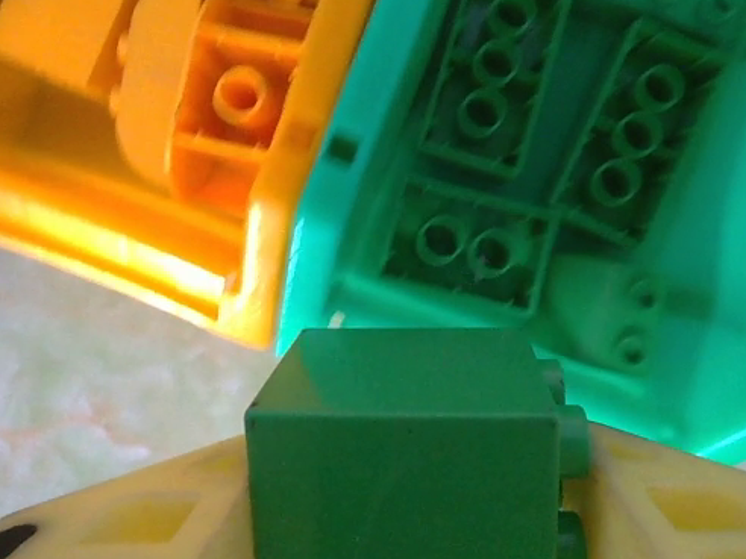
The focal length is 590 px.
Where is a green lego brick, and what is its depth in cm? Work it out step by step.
Pixel: (408, 465)
Edges: (249, 457), (589, 457)
Size in pixels = 589 - 249 = 340 px
True size: about 4.2 cm
Depth = focal length * true size / size in pixels = 590 * 4.2 / 340 = 7.3 cm
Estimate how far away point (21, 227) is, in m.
0.17
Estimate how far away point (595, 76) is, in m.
0.19
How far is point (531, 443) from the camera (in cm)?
6.8
